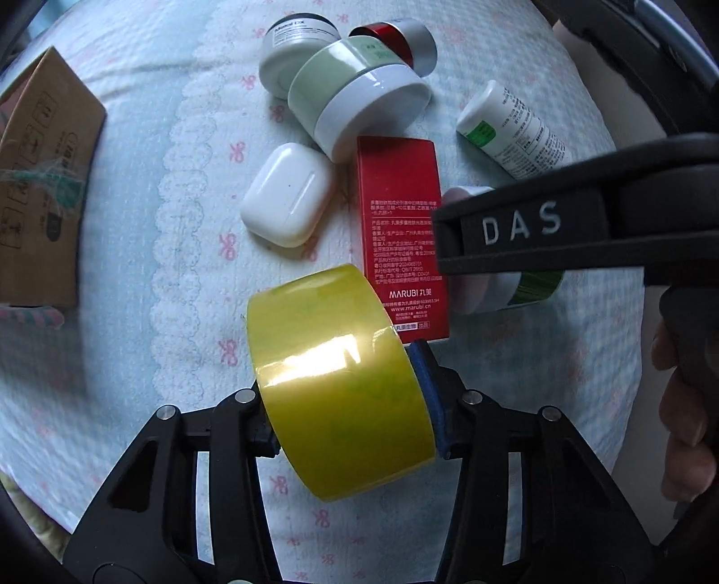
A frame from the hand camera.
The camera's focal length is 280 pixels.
Is pixel (453, 479) nearer the camera than the bed cover at (135, 360) is?
Nope.

how far away is pixel (370, 387) from the camera in this shot
Report lengths in inches.
2.8 inches.

Pixel (439, 424) — depth in inches?
2.9 inches.

What distance separates the red box at (402, 233) from the camera in inches?
4.5 inches.

Length of the straight line joining the bed cover at (135, 360) and the red box at (402, 233) in inches?
6.4 inches.

Pixel (240, 384) is how far from the camera in inches?
5.0 inches.

